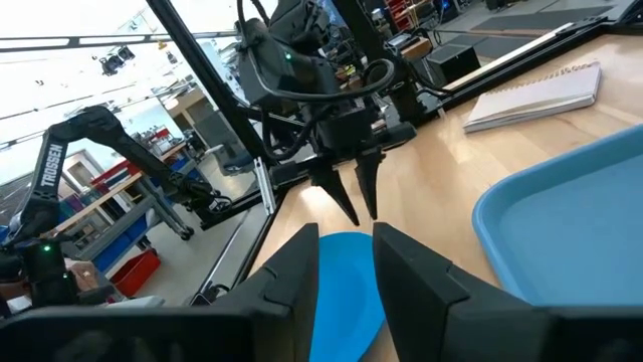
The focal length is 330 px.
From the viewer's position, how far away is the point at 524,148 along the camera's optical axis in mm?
417

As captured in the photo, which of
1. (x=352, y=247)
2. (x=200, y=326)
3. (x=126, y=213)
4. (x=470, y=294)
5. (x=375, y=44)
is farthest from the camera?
(x=126, y=213)

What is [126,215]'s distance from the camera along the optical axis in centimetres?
338.7

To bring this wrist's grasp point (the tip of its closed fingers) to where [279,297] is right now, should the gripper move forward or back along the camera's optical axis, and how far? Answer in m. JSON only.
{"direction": "back", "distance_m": 0.050}

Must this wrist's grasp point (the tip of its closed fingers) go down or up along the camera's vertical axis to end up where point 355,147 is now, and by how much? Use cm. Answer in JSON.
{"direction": "up", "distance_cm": 5.4}

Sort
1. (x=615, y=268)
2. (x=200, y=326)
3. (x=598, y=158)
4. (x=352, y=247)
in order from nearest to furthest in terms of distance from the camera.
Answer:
(x=200, y=326) < (x=615, y=268) < (x=598, y=158) < (x=352, y=247)

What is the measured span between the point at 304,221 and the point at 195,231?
3.649 m

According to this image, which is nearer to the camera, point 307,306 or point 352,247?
point 307,306

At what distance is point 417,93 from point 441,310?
2.310ft

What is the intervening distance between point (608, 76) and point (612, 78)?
1.2 cm

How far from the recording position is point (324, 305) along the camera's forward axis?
1.190 feet

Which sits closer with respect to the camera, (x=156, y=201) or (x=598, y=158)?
(x=598, y=158)

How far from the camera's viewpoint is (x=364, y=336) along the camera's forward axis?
0.283 metres

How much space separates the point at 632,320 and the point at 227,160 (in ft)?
11.617

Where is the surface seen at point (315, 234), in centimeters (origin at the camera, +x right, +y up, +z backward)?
(-0.1, -1.6, -9.4)

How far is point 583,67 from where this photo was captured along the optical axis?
49.1 cm

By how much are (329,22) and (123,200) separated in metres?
3.766

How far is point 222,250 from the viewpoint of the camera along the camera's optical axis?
2959mm

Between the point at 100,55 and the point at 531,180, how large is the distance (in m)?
5.336

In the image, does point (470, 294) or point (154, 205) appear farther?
point (154, 205)

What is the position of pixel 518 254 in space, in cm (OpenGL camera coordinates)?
(17.2, -6.6, -28.0)

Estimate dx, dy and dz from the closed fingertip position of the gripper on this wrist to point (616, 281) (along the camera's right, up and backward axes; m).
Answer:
(0.191, -0.051, -0.111)

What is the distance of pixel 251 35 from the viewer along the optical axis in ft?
1.063

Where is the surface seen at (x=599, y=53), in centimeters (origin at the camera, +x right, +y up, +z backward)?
(45.6, 20.5, -52.6)

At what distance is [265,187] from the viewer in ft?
2.484

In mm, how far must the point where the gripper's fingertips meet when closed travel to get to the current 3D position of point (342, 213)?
438

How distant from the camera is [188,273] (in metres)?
2.929
